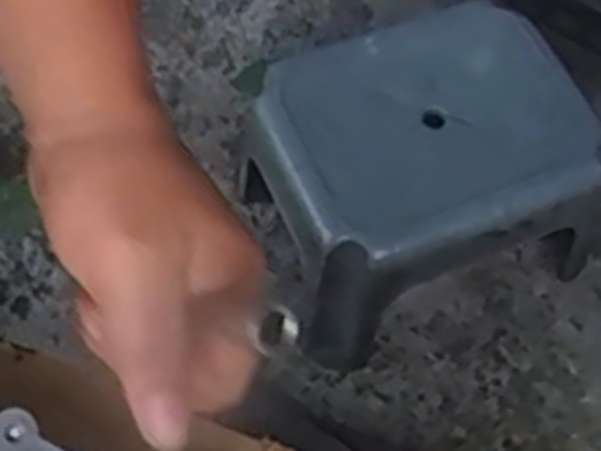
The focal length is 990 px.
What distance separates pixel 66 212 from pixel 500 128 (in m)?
0.768

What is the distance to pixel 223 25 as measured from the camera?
132.3cm

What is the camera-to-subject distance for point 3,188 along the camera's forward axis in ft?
3.904

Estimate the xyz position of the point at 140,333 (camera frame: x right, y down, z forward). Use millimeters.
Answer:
(-51, 35, 316)

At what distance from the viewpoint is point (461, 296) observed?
3.769 feet

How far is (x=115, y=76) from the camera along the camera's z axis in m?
0.330

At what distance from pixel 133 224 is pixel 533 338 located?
2.950 ft

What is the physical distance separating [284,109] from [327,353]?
0.285m

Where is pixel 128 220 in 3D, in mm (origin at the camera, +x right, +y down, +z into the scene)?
(-55, -2, 317)

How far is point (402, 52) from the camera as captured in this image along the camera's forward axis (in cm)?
109.2

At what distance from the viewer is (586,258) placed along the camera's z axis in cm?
119.2

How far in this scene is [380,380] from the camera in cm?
111.2

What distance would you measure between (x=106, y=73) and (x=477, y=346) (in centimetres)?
86.3

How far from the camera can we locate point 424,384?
1.110 meters

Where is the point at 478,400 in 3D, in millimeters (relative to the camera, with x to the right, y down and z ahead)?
(199, 196, 1097)

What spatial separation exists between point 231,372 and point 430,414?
789 mm

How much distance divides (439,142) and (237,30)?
394 millimetres

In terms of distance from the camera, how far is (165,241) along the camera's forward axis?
322mm
